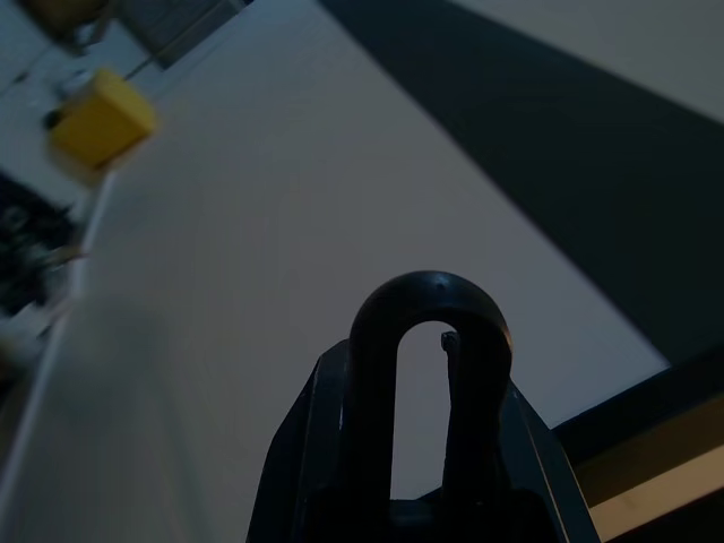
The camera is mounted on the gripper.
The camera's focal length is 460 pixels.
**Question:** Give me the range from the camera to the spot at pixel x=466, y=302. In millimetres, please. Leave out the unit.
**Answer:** 67

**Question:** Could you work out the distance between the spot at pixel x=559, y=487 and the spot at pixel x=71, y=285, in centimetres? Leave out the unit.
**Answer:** 96.9

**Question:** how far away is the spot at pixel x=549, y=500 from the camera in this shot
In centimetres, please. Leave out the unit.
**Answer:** 6.5

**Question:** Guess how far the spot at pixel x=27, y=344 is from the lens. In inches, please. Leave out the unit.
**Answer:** 31.5

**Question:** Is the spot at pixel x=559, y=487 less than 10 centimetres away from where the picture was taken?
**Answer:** yep

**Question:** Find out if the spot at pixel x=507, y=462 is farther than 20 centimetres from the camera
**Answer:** nope

